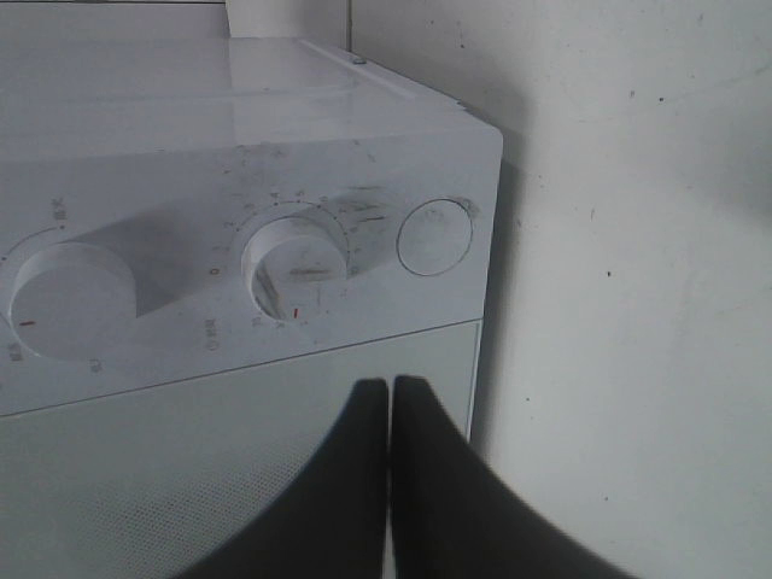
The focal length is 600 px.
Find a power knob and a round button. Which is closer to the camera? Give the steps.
Power knob: pixel (293, 262), depth ~ 21.6 cm
Round button: pixel (436, 234), depth ~ 25.3 cm
Depths: 21.6 < 25.3
Closer: power knob
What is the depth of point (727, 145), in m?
0.174
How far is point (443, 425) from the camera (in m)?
0.096
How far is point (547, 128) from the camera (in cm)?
24.9
